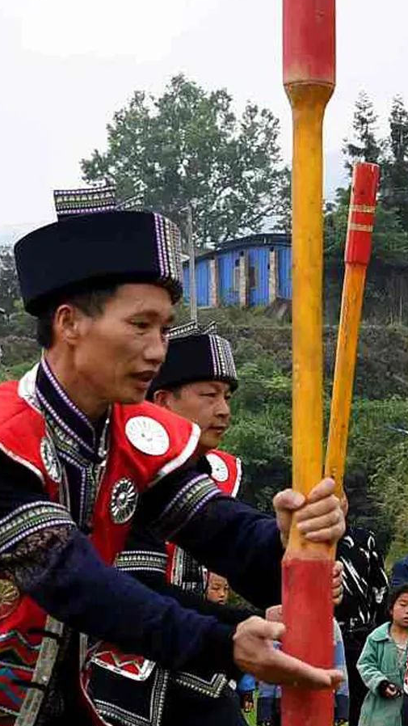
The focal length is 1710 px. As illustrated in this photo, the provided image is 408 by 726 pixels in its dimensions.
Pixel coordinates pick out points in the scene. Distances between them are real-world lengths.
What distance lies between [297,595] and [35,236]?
0.95 m

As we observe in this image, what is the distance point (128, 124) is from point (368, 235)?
6969 cm

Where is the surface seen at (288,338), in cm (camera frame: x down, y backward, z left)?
(-75, -5246, -257)

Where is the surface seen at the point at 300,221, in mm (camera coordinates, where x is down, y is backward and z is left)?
(-248, -3044, -171)

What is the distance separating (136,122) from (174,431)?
6973 cm

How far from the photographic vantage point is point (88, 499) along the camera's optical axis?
338cm

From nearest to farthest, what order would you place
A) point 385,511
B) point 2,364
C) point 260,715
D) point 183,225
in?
1. point 260,715
2. point 385,511
3. point 2,364
4. point 183,225

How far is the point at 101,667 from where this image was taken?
4.95 meters

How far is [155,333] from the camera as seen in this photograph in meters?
3.37

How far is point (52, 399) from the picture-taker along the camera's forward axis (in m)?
3.35

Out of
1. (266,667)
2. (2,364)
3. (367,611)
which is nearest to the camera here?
(266,667)

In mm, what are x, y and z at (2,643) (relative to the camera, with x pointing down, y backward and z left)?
(529, -3209, 380)

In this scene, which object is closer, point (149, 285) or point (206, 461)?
point (149, 285)

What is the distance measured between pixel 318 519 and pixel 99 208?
851mm

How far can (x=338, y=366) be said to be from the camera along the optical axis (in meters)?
3.45

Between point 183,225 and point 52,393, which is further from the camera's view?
point 183,225

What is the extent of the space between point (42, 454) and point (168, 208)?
230ft

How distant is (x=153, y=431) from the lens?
3.63 meters

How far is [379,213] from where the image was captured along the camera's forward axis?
160ft

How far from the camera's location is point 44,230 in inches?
136

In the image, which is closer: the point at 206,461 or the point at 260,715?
the point at 206,461

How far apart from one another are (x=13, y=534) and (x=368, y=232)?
42.2 inches

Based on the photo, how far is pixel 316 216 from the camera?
3.04m
